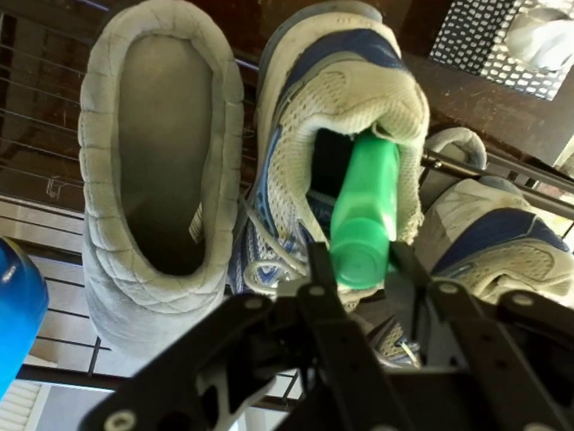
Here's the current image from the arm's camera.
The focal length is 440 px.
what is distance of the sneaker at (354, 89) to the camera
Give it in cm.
19.4 centimetres
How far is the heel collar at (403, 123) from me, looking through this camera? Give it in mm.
198 millimetres
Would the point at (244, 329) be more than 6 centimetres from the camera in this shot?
yes
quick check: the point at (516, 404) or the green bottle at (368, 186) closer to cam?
the point at (516, 404)
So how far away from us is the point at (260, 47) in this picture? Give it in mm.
578 millimetres
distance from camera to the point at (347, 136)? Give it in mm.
234 millimetres
